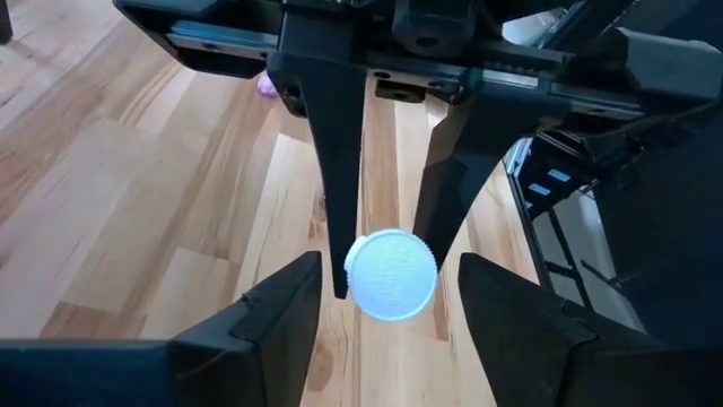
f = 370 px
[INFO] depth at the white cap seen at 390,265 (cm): 10
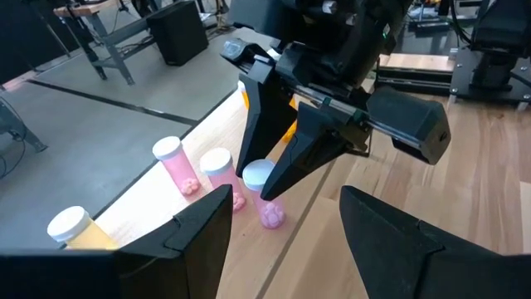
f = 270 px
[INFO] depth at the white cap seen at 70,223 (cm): 20
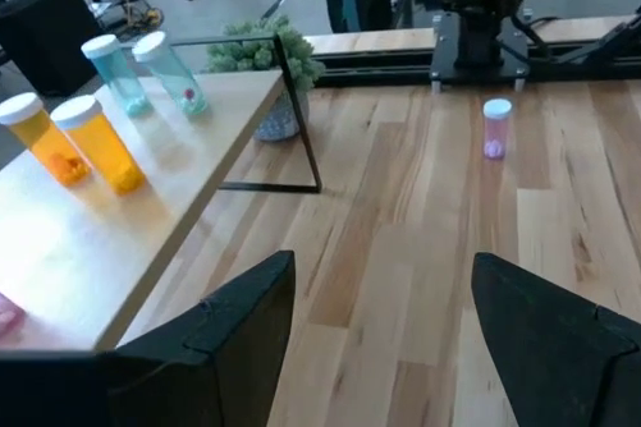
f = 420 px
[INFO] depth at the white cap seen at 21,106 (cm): 26
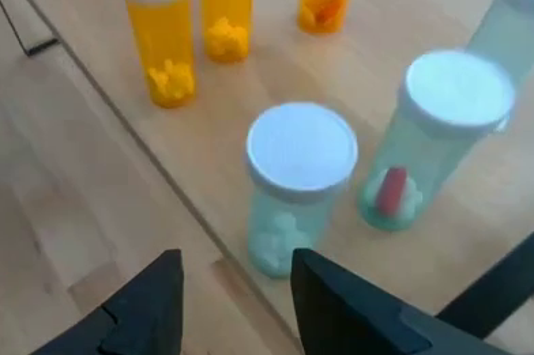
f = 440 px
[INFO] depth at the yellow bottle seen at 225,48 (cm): 20
